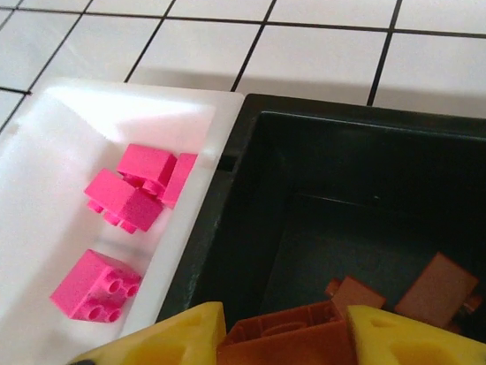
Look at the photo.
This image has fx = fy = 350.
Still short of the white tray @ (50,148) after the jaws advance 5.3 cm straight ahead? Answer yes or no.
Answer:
yes
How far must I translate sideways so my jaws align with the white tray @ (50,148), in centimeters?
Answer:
12.6 cm left
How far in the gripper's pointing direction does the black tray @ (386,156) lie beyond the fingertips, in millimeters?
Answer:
roughly 67 mm
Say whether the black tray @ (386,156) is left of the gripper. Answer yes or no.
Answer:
no
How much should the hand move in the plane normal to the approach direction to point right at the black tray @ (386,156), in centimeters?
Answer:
4.1 cm right; 2.3 cm up
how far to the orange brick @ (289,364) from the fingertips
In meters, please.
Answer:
roughly 0.012 m
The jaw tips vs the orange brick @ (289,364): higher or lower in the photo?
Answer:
higher
